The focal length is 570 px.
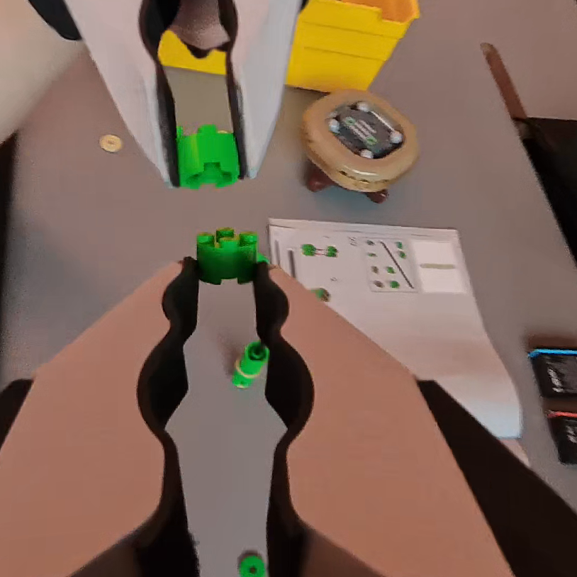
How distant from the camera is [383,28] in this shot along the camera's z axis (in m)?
0.524

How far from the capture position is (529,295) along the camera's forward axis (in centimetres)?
52.5

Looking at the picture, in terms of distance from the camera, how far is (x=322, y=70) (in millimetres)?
565

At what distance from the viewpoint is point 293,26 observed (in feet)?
0.509

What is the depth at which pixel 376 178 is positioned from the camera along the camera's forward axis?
482 mm

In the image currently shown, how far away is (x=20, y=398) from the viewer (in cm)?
8.8

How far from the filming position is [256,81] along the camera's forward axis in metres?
0.148

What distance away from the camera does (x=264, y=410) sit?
40.3 centimetres

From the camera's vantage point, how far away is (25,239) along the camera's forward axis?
1.380 ft
